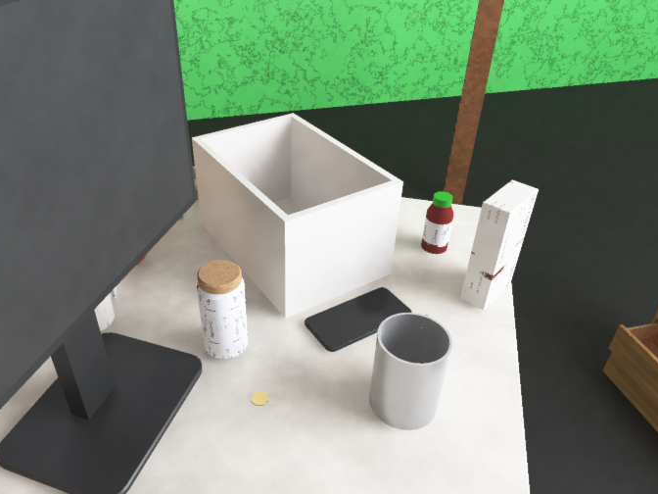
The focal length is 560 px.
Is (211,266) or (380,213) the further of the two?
(380,213)

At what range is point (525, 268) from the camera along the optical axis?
240.0 centimetres

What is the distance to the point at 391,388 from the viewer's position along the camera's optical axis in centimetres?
63.9

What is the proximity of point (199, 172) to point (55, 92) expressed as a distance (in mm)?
461

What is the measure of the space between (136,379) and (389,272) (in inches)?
16.70

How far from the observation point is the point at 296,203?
107.4 centimetres

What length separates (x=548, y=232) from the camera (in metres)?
2.626

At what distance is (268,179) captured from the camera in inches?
40.92

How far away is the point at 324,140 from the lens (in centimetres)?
93.1

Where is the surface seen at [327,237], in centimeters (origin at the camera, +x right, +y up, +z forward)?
(-0.3, 1.3, 78.0)

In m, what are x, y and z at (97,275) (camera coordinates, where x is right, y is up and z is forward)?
(-0.252, -0.031, 0.587)

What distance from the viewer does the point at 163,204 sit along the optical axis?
695 mm

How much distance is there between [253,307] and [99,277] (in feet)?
0.927

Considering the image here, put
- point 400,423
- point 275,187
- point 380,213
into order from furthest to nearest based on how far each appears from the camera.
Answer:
point 275,187 → point 380,213 → point 400,423

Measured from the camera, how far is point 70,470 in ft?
1.930

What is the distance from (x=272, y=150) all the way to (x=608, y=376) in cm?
149.8

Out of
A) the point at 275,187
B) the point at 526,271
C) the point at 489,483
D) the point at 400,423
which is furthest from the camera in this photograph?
the point at 526,271

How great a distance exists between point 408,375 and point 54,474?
40.1 centimetres

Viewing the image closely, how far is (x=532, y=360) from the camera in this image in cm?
197.3

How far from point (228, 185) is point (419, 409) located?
426mm

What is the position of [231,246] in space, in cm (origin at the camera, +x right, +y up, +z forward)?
(-16.3, 0.1, 91.4)

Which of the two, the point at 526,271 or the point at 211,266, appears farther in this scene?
the point at 526,271
